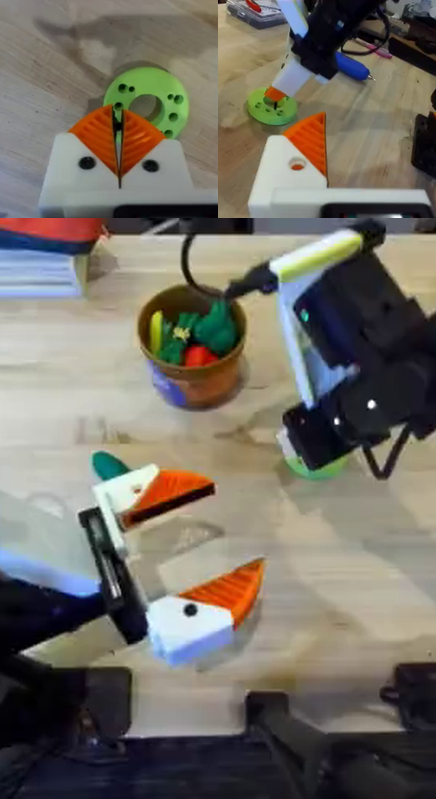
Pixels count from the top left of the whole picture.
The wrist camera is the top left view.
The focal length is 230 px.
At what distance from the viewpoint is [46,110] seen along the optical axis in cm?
24.7

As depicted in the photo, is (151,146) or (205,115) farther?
(205,115)

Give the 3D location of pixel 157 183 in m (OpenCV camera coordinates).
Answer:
(0.027, 0.041, 0.125)

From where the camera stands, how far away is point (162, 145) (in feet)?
0.516

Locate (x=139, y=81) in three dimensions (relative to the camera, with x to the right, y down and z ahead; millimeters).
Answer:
(30, -27, 221)

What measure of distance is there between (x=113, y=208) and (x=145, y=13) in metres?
0.188

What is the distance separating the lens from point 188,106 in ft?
0.749

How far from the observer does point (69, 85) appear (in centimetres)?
24.0

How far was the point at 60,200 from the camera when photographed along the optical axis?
0.363ft

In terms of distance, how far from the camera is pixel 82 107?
24.7 cm

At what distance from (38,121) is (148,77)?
12.7 cm

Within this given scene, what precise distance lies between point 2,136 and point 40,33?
0.120m

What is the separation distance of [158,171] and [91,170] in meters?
0.040

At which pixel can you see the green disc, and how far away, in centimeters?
[146, 107], 24.6 centimeters

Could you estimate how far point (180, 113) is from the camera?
229 mm

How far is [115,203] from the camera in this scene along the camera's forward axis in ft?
0.338

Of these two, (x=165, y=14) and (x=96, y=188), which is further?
(x=165, y=14)

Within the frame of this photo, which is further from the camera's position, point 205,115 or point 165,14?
point 205,115
